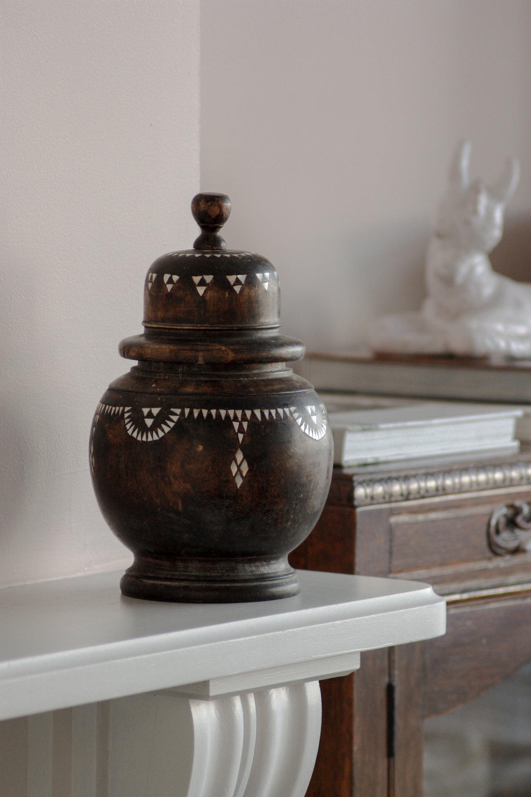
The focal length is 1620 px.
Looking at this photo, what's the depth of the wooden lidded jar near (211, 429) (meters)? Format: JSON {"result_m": 1.15}
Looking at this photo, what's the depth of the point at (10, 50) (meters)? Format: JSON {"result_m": 1.26}
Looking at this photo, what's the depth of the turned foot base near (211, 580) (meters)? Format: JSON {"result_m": 1.19}
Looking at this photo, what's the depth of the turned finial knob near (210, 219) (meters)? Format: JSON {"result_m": 1.21}
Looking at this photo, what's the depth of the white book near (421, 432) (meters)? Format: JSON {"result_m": 1.86}
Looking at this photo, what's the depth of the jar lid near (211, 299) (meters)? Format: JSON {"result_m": 1.17}
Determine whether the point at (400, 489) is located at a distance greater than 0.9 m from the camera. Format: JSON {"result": true}
